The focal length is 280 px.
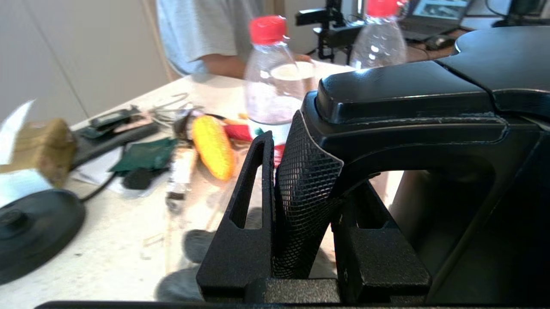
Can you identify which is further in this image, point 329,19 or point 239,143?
point 329,19

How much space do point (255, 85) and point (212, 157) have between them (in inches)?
6.31

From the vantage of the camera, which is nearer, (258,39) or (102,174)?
(258,39)

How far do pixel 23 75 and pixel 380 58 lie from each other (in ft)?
5.179

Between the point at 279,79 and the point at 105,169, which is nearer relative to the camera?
the point at 279,79

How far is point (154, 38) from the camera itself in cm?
161.9

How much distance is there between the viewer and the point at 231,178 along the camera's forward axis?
39.4 cm

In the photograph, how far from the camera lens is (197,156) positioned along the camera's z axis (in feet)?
1.425

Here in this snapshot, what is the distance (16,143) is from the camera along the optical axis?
406 millimetres

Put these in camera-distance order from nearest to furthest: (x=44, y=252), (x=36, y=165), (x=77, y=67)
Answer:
(x=44, y=252) → (x=36, y=165) → (x=77, y=67)

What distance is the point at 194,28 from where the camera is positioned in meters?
0.673

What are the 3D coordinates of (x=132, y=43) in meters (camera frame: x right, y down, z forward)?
(-0.793, -0.635, 1.539)

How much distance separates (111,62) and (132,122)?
1.210 meters

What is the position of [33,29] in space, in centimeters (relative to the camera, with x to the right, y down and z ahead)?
(-106.2, -56.5, 121.8)

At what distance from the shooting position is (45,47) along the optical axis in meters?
1.267

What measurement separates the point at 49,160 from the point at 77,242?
15.5 cm

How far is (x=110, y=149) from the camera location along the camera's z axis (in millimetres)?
490

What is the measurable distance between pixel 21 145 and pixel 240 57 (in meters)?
0.560

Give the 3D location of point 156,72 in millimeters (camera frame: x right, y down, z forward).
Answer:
(-727, -523, 1696)

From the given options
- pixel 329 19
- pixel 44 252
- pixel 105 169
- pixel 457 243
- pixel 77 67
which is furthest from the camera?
pixel 77 67

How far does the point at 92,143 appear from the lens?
1.660ft

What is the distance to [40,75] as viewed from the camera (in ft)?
4.218

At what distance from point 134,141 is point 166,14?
375mm
